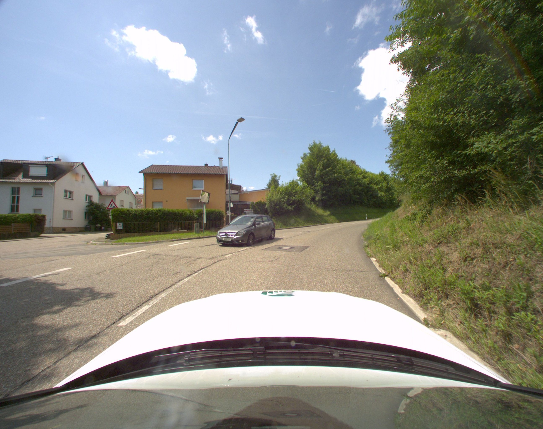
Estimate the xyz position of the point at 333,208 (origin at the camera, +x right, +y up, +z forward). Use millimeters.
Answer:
(10941, 796, 38307)

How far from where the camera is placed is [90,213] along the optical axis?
32203 millimetres

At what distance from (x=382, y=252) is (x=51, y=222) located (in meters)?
37.9

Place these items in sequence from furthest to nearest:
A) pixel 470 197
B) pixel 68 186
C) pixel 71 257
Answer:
1. pixel 68 186
2. pixel 71 257
3. pixel 470 197

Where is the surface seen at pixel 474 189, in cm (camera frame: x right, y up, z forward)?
(410, 48, 418)

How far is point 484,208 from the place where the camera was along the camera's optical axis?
11.9ft

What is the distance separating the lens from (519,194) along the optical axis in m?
3.41

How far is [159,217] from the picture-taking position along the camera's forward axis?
15810 millimetres

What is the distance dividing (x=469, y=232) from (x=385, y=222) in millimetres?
7219

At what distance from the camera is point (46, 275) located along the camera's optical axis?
505 cm

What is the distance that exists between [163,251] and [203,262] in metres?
3.05

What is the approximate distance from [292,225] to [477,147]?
69.2 feet

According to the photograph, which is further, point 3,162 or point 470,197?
point 3,162

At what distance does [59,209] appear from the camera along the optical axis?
27.3 metres

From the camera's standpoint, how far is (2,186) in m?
25.5

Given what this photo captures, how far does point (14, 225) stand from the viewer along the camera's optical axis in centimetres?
2024

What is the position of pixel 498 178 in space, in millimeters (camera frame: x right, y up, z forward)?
(3981, 614, 3625)

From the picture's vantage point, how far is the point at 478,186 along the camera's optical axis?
4.62 m

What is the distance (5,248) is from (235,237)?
12.0 meters

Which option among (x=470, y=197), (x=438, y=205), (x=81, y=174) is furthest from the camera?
(x=81, y=174)

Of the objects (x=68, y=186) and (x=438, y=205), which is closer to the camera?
(x=438, y=205)

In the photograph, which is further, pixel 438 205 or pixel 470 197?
pixel 438 205

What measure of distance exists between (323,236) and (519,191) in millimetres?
10041
